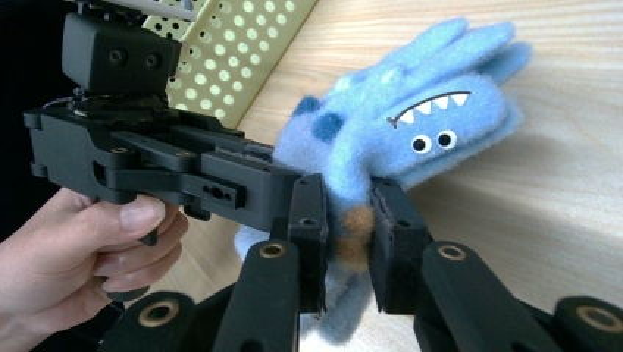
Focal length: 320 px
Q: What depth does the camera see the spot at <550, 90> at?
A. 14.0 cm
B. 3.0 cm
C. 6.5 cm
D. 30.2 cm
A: A
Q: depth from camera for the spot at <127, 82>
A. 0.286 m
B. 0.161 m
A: B
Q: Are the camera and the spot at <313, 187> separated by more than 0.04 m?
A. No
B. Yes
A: B
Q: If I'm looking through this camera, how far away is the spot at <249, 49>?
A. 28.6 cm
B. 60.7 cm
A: A
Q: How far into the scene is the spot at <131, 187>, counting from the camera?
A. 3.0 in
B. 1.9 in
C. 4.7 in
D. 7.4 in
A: C
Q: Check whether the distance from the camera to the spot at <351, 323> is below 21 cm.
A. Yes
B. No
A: A
